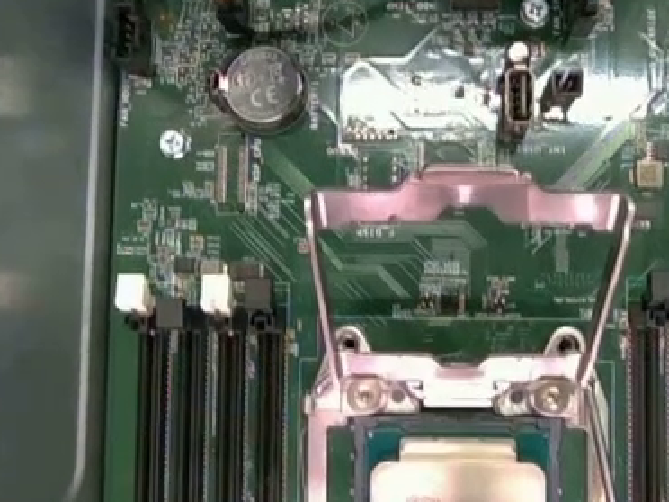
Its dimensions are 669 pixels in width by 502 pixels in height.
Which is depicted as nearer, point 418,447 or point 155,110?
point 418,447

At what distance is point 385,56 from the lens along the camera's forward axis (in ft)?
0.62

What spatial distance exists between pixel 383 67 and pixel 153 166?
6.6 centimetres

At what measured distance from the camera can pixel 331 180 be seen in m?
0.19

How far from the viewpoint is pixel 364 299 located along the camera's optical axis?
18.4 cm

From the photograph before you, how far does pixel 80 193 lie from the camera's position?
0.607 feet

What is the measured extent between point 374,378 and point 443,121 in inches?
2.70

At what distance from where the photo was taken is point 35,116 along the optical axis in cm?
16.6

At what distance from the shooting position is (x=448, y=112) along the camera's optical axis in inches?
7.32

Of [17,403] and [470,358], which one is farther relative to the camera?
[470,358]

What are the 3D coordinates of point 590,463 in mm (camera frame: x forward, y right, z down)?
(170, 64, 53)

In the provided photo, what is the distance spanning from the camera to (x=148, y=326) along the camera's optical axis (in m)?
0.18

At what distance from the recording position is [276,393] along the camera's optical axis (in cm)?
18.2

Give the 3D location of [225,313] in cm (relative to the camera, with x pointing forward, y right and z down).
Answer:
(17.4, -2.6, 1.5)

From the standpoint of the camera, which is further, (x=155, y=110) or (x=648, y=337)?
(x=155, y=110)

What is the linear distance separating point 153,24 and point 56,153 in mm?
48

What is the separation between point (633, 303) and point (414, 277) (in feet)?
0.18

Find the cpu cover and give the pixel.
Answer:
(468, 204)
